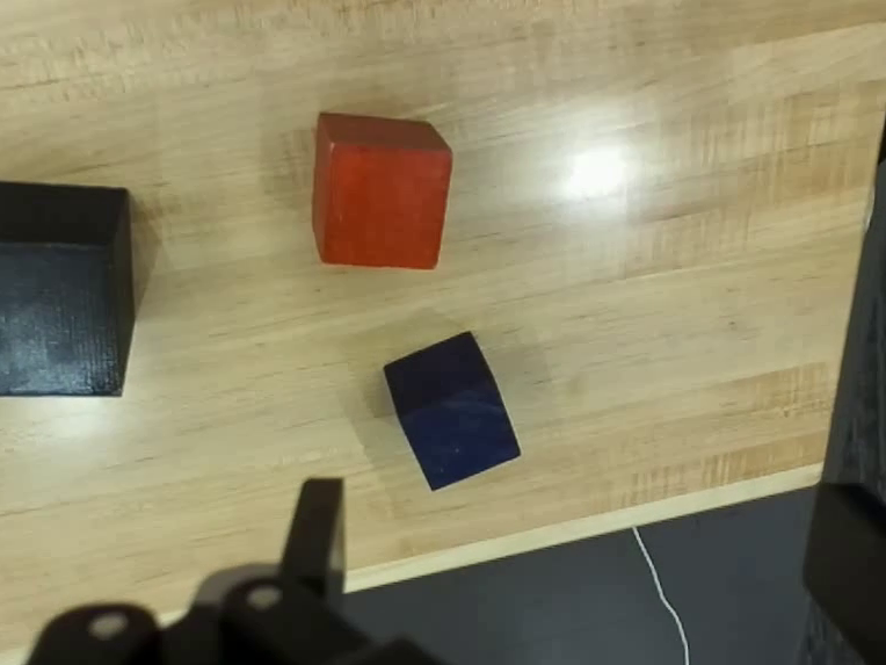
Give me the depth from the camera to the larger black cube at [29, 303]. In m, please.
0.316 m
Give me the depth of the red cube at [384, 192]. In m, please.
0.338 m
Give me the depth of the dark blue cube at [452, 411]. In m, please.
0.409 m
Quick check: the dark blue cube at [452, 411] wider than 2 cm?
Yes
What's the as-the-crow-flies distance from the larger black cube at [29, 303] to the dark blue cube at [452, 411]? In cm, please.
19.0 cm
